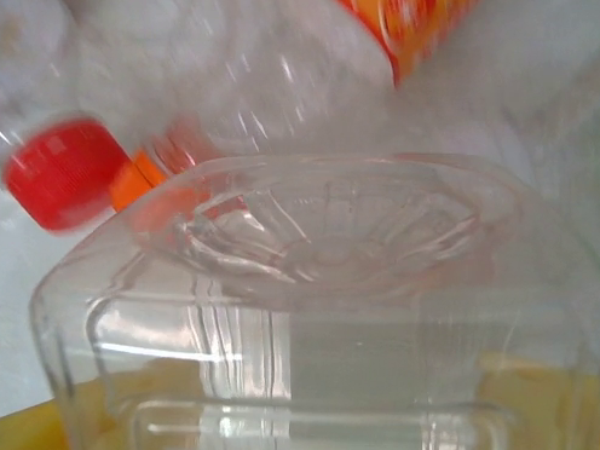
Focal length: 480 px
Operator: Measure point (305, 157) to point (266, 15), straight line. Use inches. Format: JSON
Robot: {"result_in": 1.9}
Operator: For this image, determine the depth of point (367, 143). Use inches. Format: JSON
Robot: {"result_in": 5.8}
Operator: the camera and point (223, 190) less than 10 inches apart? Format: JSON
Robot: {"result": true}
